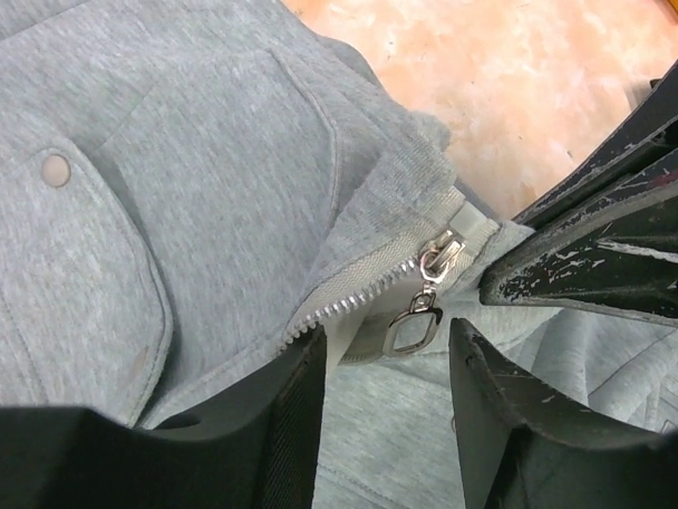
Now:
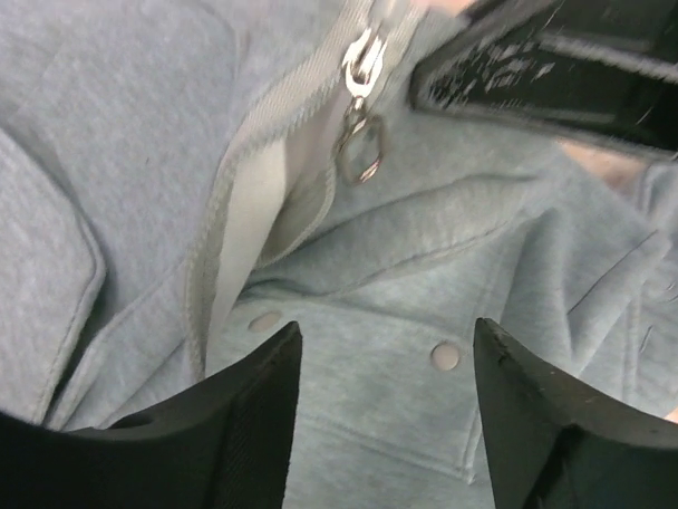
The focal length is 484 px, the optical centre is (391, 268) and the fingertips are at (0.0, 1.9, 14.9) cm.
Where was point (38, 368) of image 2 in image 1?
[98, 402]
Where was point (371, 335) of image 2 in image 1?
[396, 394]
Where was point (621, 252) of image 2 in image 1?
[645, 342]
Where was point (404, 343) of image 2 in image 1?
[426, 405]
